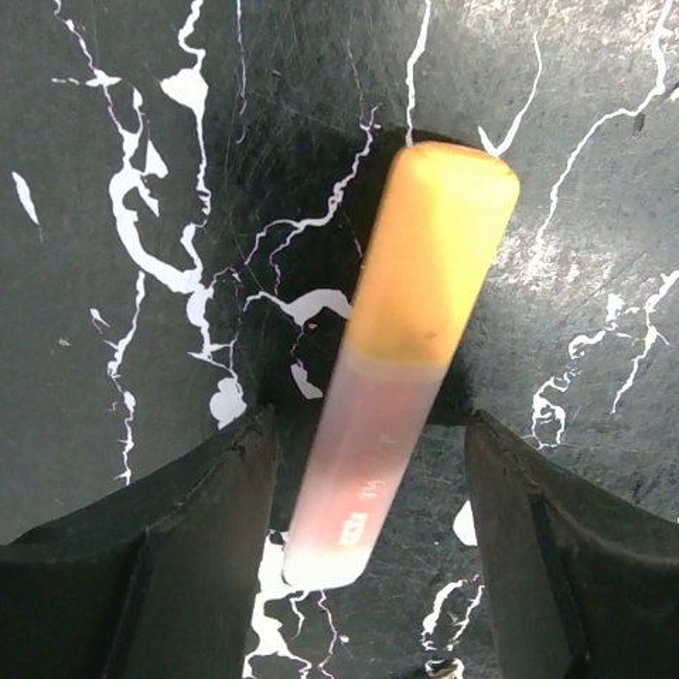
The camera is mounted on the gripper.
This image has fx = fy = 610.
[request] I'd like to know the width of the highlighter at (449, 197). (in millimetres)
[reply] About 22 millimetres, judging by the image.
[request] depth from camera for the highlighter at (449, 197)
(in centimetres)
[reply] 10.3 centimetres or so.
